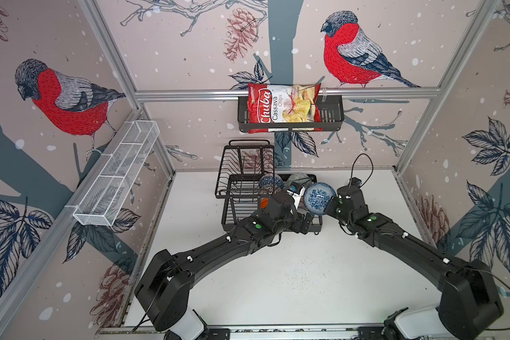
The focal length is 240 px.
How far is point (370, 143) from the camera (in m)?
1.193
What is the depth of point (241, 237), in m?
0.560
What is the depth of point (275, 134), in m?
1.150
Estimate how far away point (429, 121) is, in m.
1.049
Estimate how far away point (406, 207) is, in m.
1.103
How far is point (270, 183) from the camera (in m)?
1.141
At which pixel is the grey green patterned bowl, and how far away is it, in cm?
(298, 177), 112.9 cm
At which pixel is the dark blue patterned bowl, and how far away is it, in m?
(271, 182), 1.140 m
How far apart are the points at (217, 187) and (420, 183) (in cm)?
93.1
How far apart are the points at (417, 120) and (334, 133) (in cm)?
36.6
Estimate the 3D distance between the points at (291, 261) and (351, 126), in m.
0.674
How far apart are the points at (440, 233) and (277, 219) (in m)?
0.772
